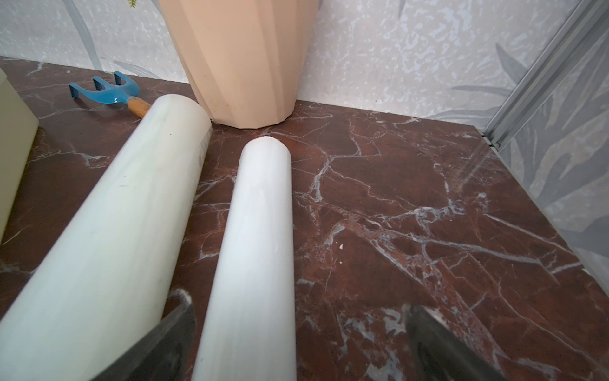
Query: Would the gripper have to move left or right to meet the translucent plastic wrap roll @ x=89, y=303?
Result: It's left for the translucent plastic wrap roll @ x=89, y=303.
